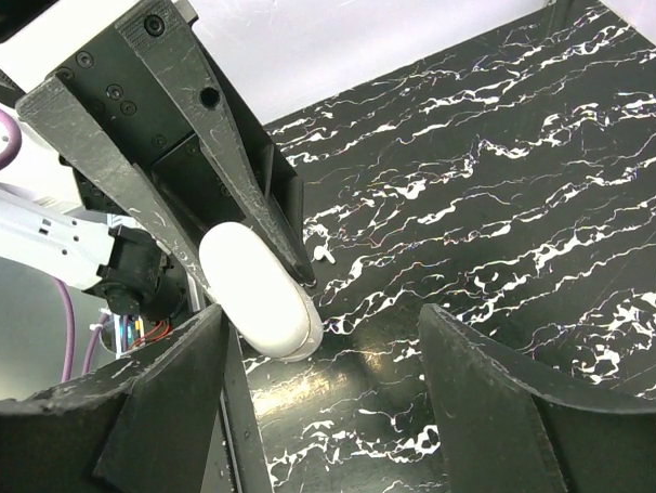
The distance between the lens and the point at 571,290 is 48.0 cm.
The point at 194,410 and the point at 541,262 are 49.1 cm apart.
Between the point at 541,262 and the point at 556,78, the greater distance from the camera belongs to the point at 556,78.
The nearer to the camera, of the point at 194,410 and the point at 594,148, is the point at 194,410.
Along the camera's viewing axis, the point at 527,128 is 59.9 cm out.
